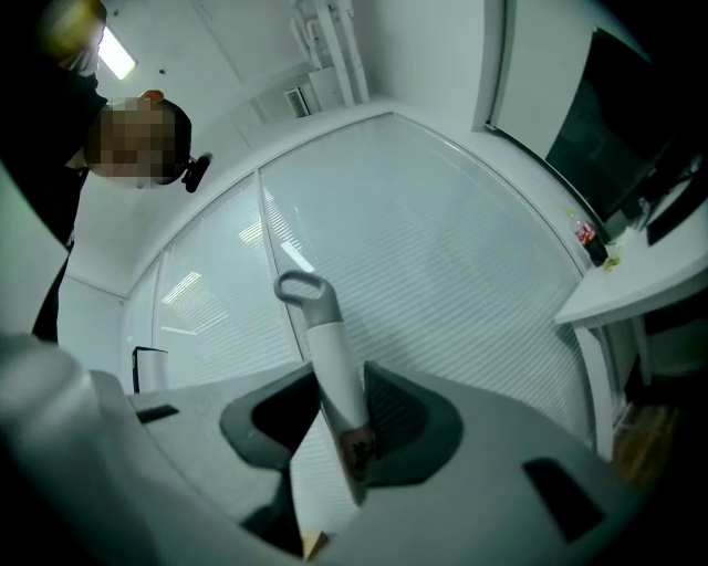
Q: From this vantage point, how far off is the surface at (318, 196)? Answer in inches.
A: Roughly 29.7 in from the viewpoint.
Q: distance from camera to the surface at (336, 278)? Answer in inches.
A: It's roughly 23.1 in from the lens.
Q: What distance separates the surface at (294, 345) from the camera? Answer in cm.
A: Estimated at 52.3 cm.
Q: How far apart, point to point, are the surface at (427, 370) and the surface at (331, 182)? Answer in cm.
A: 89.1 cm or so.
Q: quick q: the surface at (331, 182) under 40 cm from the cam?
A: nope
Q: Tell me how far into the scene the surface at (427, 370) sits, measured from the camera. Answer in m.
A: The surface at (427, 370) sits about 0.426 m away.
